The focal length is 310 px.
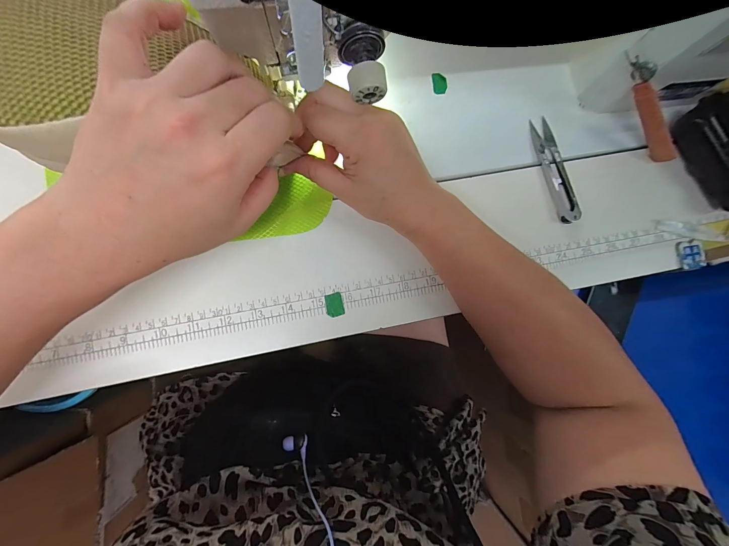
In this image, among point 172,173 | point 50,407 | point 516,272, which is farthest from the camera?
point 50,407

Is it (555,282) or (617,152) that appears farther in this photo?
(617,152)

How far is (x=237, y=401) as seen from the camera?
40.2 cm

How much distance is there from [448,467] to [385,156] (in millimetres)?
373

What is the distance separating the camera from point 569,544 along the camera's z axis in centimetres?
18.5

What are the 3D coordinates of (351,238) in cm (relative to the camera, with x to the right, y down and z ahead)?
(-1.2, -3.1, 27.8)

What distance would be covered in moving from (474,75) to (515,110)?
0.168 ft

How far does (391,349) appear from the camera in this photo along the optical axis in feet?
1.499

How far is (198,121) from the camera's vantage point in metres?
0.138

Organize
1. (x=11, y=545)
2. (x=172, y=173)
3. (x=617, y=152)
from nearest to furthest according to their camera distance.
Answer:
(x=172, y=173), (x=617, y=152), (x=11, y=545)

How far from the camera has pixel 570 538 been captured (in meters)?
0.185

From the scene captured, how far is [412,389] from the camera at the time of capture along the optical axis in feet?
1.422

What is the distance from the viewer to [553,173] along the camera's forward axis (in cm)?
29.6

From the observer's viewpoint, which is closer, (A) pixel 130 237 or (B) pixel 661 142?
(A) pixel 130 237

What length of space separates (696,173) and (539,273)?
0.231 metres

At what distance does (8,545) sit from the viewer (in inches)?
21.27

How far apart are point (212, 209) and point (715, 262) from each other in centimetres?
45.0

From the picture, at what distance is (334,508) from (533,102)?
39.6 centimetres

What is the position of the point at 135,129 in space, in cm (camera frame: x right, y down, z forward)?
(-9.9, -6.2, 13.5)

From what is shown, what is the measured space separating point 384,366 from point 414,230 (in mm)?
257

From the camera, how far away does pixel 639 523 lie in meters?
0.171

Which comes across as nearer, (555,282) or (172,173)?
(172,173)

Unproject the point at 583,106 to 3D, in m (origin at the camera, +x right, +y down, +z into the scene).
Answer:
(0.216, -0.164, 0.308)
